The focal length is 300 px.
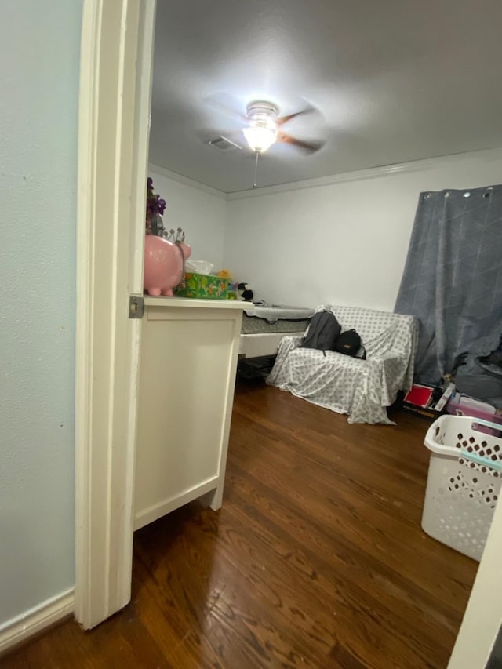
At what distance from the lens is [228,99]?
2201 mm

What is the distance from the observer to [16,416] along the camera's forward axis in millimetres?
683

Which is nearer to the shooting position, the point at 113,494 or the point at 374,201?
the point at 113,494

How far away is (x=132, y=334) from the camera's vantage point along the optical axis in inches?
29.2

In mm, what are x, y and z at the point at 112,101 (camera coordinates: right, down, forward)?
(-285, -480, 613)

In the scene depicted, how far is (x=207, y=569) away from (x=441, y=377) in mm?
2592

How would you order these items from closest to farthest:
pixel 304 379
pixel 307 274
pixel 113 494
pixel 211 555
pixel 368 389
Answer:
pixel 113 494 < pixel 211 555 < pixel 368 389 < pixel 304 379 < pixel 307 274

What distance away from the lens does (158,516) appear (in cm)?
107

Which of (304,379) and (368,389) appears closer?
(368,389)

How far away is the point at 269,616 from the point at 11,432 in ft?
2.99

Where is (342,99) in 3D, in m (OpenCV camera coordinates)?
(0.63, -1.63, 2.06)

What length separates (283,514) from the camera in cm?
134

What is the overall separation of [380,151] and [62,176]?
296 cm

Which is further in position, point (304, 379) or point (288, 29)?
point (304, 379)

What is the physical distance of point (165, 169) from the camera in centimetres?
379

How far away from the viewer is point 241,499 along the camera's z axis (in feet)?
4.61

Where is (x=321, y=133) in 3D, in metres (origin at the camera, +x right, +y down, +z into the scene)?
(0.60, -1.71, 2.53)

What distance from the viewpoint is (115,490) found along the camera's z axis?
0.79 metres

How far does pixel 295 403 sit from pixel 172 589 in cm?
186

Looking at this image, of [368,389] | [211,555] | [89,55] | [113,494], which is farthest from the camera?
[368,389]

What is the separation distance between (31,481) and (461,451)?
143 cm

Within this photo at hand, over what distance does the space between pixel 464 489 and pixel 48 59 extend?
5.98 ft

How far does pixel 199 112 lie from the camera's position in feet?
7.93
